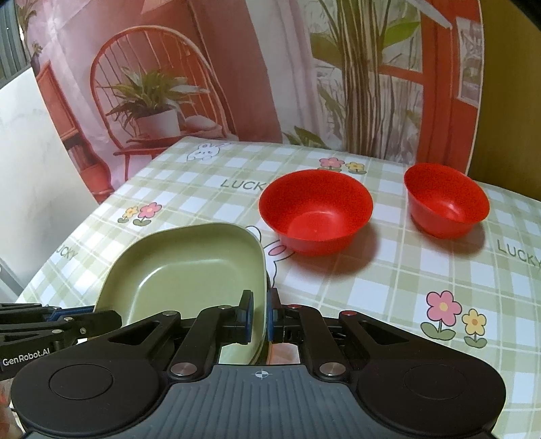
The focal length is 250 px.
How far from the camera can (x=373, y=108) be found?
384mm

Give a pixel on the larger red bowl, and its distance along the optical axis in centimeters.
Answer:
(316,210), 31.1 centimeters

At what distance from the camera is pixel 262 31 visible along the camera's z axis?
0.34 metres

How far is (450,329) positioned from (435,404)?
0.674 feet

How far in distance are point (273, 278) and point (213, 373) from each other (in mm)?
208

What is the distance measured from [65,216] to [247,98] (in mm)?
990

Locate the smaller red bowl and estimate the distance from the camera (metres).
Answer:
(446, 199), 0.278 metres

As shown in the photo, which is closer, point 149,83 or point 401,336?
point 401,336

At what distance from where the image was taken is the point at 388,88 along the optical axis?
13.28 inches

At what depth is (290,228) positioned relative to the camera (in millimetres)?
301

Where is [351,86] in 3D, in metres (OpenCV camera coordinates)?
(0.162, -0.265, 0.370)

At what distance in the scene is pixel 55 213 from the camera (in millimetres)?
877

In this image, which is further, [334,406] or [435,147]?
[435,147]

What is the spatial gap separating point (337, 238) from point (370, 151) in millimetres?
328

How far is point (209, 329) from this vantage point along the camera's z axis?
78mm

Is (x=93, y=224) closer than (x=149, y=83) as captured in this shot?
Yes

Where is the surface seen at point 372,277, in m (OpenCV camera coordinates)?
(0.115, 0.041, 0.240)

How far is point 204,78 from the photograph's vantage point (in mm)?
462

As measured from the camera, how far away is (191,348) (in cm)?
6.5
